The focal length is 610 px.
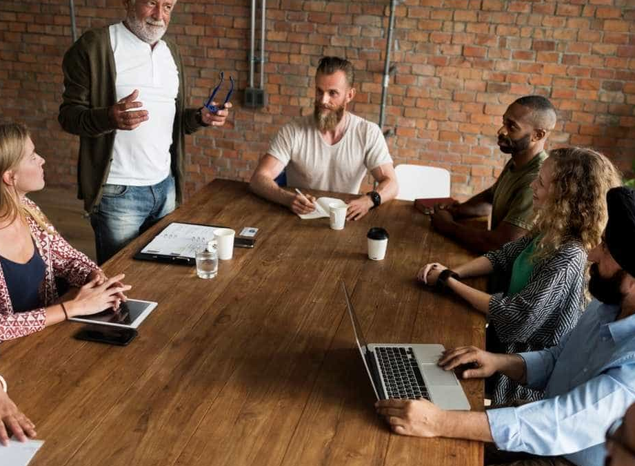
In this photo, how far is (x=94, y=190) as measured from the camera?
2.94 meters

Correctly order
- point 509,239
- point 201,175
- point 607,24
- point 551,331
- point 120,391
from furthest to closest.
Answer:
point 201,175
point 607,24
point 509,239
point 551,331
point 120,391

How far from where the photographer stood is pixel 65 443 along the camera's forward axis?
4.32 feet

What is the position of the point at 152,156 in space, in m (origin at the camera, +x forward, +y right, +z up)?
(2.99, -0.81, 0.37)

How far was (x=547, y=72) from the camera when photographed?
14.0 ft

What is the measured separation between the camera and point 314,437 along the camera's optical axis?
4.55 feet

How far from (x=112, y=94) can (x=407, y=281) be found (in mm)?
1665

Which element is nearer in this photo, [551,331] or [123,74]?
[551,331]

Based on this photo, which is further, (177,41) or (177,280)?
(177,41)

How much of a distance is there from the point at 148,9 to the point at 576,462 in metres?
2.50

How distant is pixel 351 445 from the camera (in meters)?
1.37

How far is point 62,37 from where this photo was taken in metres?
4.87

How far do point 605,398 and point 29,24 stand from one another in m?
5.01

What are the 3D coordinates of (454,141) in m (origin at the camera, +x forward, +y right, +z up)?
(4.57, 1.02, 0.68)

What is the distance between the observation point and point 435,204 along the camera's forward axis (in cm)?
300

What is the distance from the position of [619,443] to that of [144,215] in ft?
8.51

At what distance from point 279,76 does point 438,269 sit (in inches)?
114

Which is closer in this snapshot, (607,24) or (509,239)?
(509,239)

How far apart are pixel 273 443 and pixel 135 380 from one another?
0.42m

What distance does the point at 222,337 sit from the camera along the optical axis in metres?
1.77

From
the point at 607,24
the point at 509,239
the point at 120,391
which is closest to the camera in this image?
the point at 120,391

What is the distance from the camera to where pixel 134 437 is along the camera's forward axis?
1349 mm

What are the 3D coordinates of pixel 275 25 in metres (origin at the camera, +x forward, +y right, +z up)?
(4.56, -0.31, 1.54)
